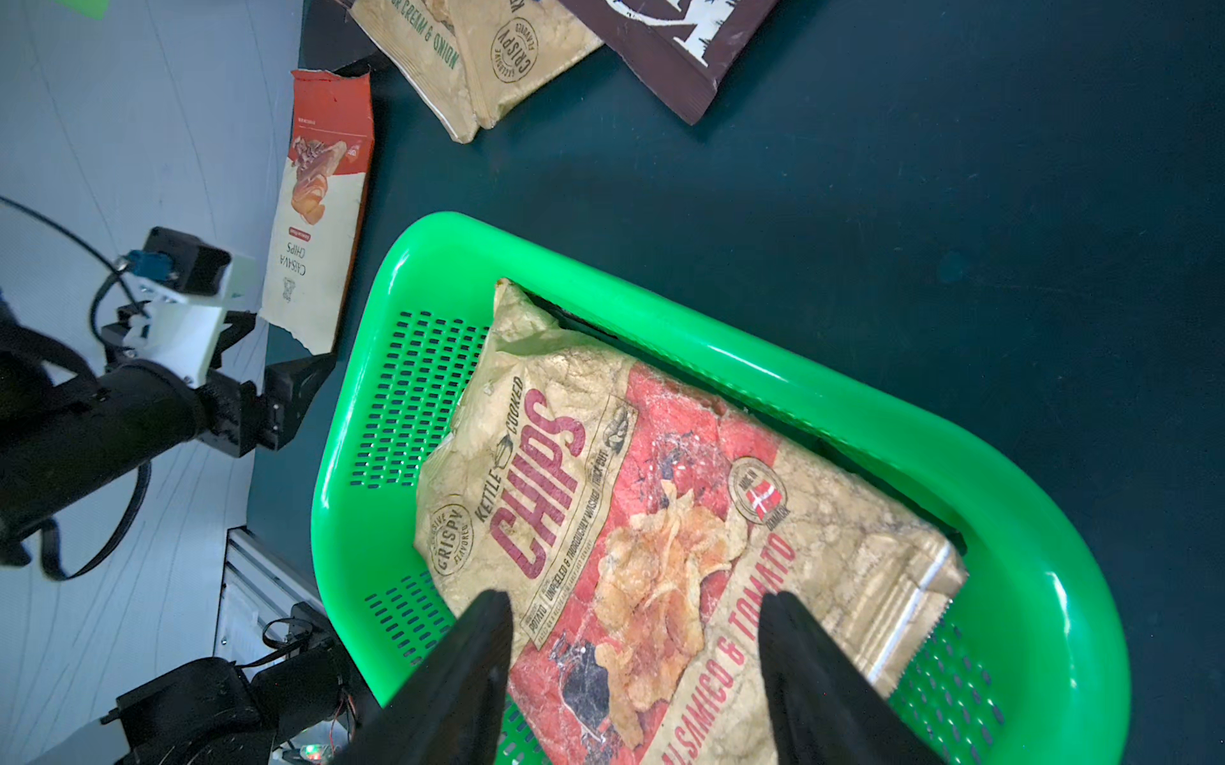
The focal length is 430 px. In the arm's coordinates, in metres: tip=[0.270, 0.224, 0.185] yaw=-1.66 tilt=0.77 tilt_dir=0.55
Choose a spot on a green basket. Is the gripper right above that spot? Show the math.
Green basket: at (729, 357)
Where the gripper would land: (754, 526)
Gap right in the image ~ 0.002 m
Gap up in the image ~ 0.065 m
Image right, in the arm's axes = (cos(yaw), sin(yaw)) = (cos(-1.66), sin(-1.66)) = (-0.089, -0.996)
Image up, in the arm's axes = (-sin(yaw), cos(yaw)) = (0.996, -0.089)
Move = gap right * image right + gap up * image up = 0.002 * (-0.089, -0.996) + 0.065 * (0.996, -0.089) = (0.065, -0.008) m
Goal = tip + move = (0.270, 0.224) + (0.065, -0.008) = (0.335, 0.216) m
Length of the move = sqrt(0.065**2 + (-0.008)**2) = 0.065 m
Lined up (within 0.02 m)? 0.065 >= 0.02, so no
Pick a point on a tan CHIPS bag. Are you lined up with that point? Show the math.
Tan CHIPS bag: at (630, 504)
Where the gripper would land: (754, 526)
Gap right in the image ~ -0.069 m
Gap up in the image ~ 0.003 m
Image right, in the arm's axes = (cos(yaw), sin(yaw)) = (cos(-1.66), sin(-1.66)) = (-0.089, -0.996)
Image up, in the arm's axes = (-sin(yaw), cos(yaw)) = (0.996, -0.089)
Move = gap right * image right + gap up * image up = -0.069 * (-0.089, -0.996) + 0.003 * (0.996, -0.089) = (0.009, 0.068) m
Goal = tip + move = (0.270, 0.224) + (0.009, 0.068) = (0.279, 0.292) m
Length of the move = sqrt(0.009**2 + 0.068**2) = 0.069 m
Lined up (within 0.02 m)? 0.069 >= 0.02, so no
